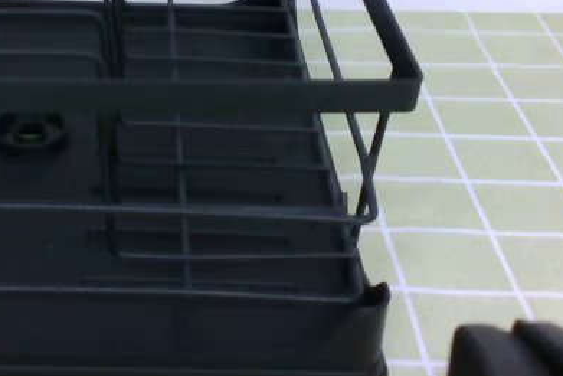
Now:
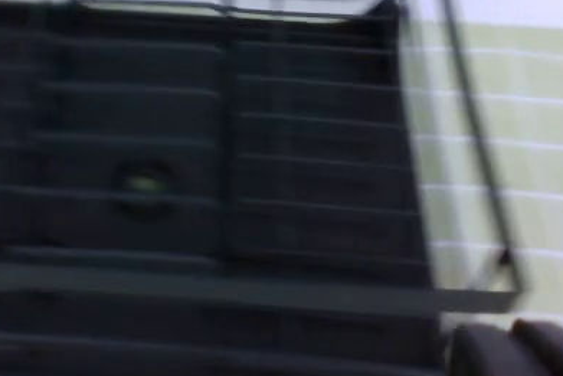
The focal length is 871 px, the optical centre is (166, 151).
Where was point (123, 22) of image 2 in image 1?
[10, 9]
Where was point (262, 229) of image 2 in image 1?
[158, 169]
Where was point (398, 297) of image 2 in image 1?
[289, 88]
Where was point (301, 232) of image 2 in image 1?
[199, 169]
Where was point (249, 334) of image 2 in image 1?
[147, 254]
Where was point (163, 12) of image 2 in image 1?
[51, 1]
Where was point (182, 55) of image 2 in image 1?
[71, 33]
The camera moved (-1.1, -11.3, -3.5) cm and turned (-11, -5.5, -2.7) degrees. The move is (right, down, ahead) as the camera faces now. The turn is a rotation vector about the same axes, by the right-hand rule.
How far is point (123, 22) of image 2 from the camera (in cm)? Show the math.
Same point in image 1: (10, 9)
Lens distortion: small
Without the rotation = (10, 9) rotated by (11, 5.5, 2.7) degrees = (101, -173)
Shift in y = -173 − 22 = -195 px
Pixels from centre = -173 − 151 = -324 px
Depth = (focal length × move down − pixels from centre × move ahead) / shift = (871 × (-11.3) − (-324) × (-3.5)) / (-195) = (-9842.3 − 1134) / (-195) = -10976.3 / (-195) = 56.3 cm
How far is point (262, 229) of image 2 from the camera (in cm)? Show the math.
Same point in image 1: (158, 169)
Lens distortion: small
Without the rotation = (158, 169) rotated by (11, 5.5, 2.7) degrees = (246, 2)
Shift in y = 2 − 229 = -227 px
Pixels from centre = 2 − 151 = -149 px
Depth = (focal length × move down − pixels from centre × move ahead) / shift = (871 × (-11.3) − (-149) × (-3.5)) / (-227) = (-9842.3 − 521.5) / (-227) = -10363.8 / (-227) = 45.7 cm
